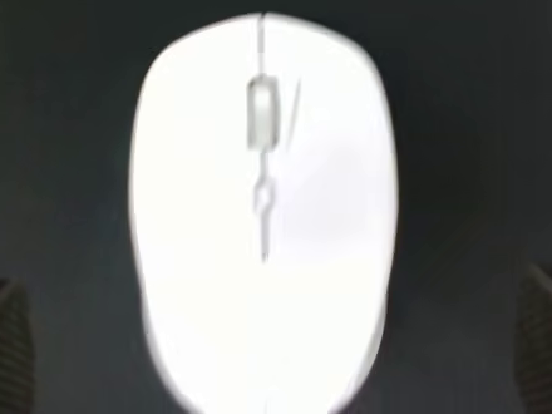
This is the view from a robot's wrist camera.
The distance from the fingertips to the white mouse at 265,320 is 85 mm.
